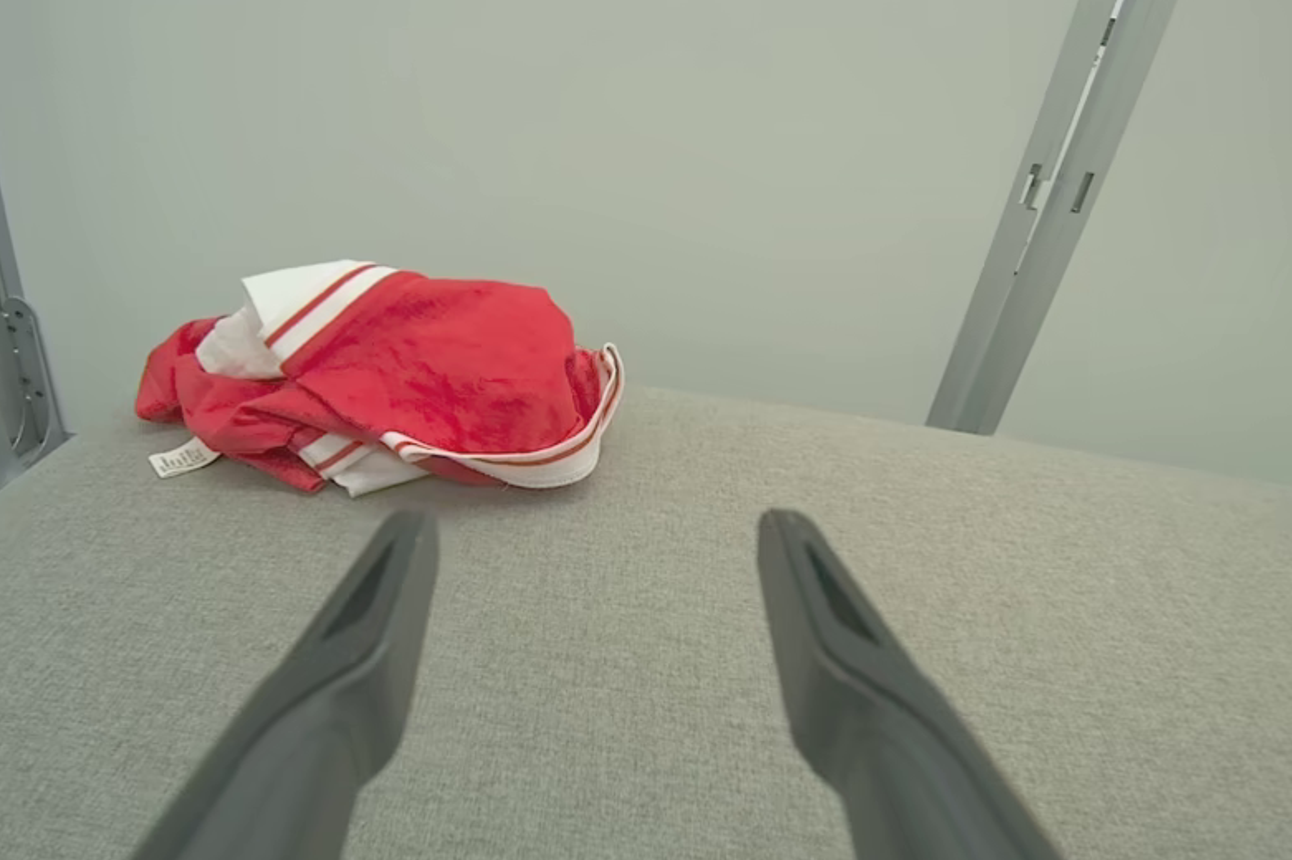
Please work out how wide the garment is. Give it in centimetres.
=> 10.1 cm
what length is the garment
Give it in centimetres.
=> 24.6 cm
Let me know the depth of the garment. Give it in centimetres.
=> 36.2 cm
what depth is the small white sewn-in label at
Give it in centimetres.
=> 39.0 cm
